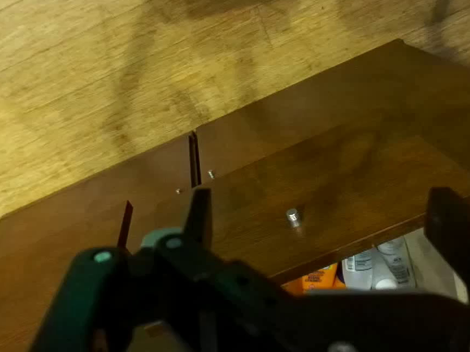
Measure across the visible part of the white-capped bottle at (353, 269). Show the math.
Real size ≈ 3.8 cm
Edge pixels: (342, 269), (371, 269)
Size in pixels = 371 - 342 = 29 px
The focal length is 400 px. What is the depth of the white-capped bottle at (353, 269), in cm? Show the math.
Depth = focal length × real size / size in pixels = 400 × 3.8 / 29 = 52.4 cm
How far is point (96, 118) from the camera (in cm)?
124.1
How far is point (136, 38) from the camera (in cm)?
114.9
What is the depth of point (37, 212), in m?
1.231
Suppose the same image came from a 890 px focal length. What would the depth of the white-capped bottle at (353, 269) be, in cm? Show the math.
Depth = focal length × real size / size in pixels = 890 × 3.8 / 29 = 116.6 cm
